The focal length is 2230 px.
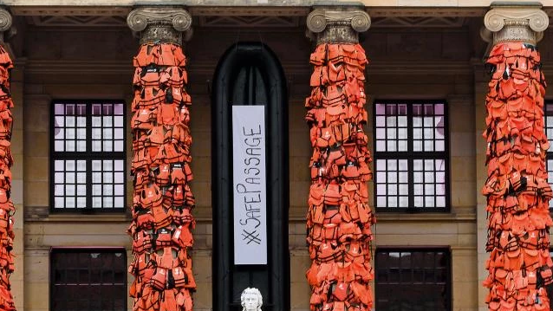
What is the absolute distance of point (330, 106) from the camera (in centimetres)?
4986

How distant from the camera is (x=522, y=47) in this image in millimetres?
50223

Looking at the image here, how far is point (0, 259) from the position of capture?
161 ft

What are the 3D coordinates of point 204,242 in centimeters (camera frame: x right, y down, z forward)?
(-174, 213, 5429)

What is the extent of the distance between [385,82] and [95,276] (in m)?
8.58

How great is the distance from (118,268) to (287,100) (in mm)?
6649

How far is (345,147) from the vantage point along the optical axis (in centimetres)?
4961

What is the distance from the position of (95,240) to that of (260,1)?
804 cm

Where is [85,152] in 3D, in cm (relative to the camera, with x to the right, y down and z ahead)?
(-472, -9, 5509)

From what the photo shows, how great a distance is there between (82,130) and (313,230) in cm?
814

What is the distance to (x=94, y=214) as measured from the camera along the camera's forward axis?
54674mm

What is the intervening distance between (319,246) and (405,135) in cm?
688

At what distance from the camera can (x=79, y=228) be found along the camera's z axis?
54.6 m

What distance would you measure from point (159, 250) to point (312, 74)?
559 centimetres

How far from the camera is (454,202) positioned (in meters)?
55.0

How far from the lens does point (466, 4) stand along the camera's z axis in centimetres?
5059

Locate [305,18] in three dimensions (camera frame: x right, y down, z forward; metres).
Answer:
(0.67, -3.16, 51.66)

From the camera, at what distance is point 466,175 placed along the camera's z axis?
181 feet
